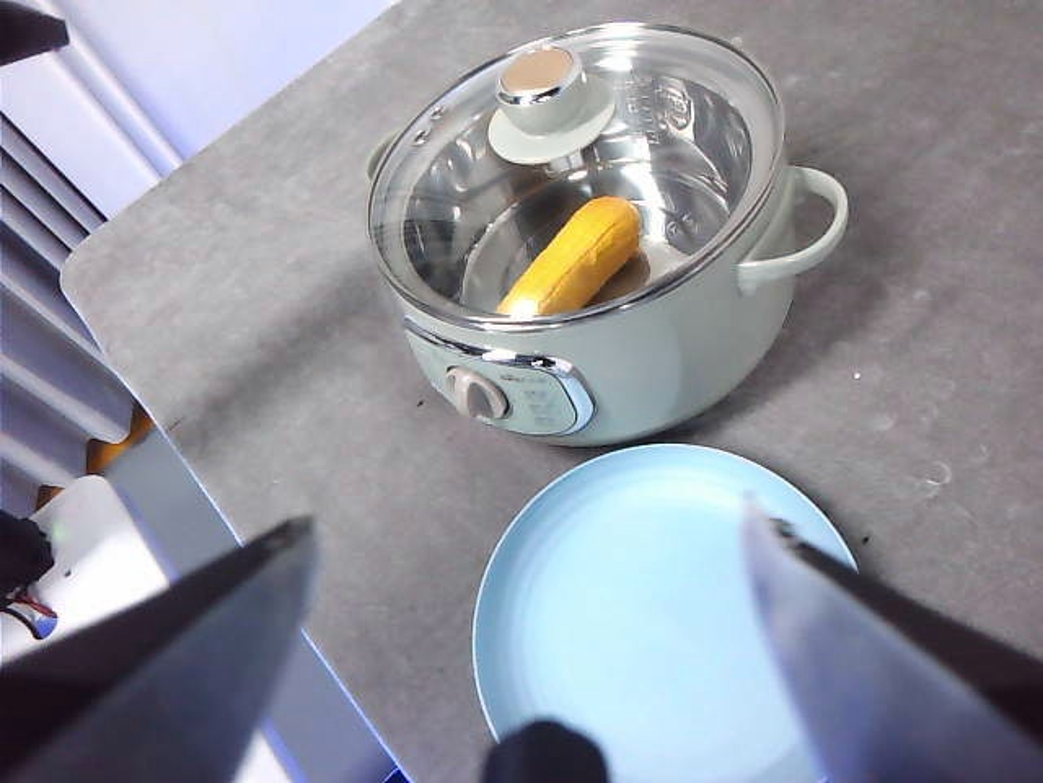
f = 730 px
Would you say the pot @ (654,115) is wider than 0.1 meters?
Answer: yes
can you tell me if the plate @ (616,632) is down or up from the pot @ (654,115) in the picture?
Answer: down
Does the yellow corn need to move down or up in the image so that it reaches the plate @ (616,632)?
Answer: down
